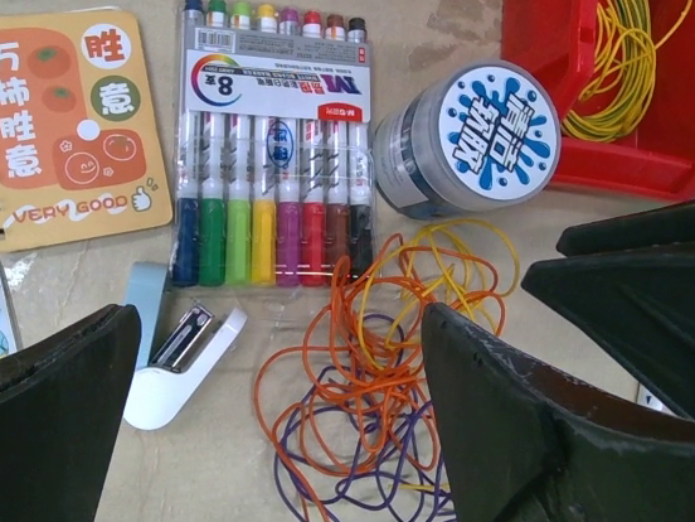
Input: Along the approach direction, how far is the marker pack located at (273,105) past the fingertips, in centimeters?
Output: Approximately 14.0 cm
